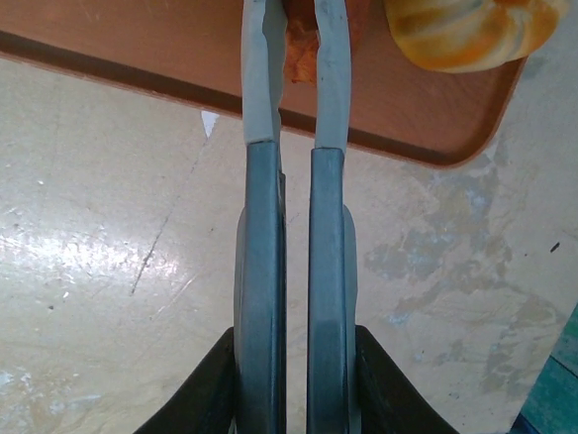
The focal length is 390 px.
Do you think point (43, 347) or point (506, 183) is closer to the camera? Use a full sentence.

Of point (43, 347) and point (506, 183), the camera is closer to point (43, 347).

Do you think point (178, 343) or point (319, 334) is closer to the camera? Use a full sentence.

Of point (178, 343) and point (319, 334), the camera is closer to point (319, 334).

Do you think point (516, 174) or point (66, 251) is closer to the camera? Use a full sentence.

Of point (516, 174) and point (66, 251), the camera is closer to point (66, 251).

What depth does the camera see point (98, 246) at? (in m) Use a full sentence.

By my estimate, point (98, 246) is 0.209 m from the camera.

Say how far point (506, 183) is from point (319, 334). (in m) Use a full sentence.

In the real scene, point (506, 183) and point (319, 334) are separated by 0.250 m, point to point.

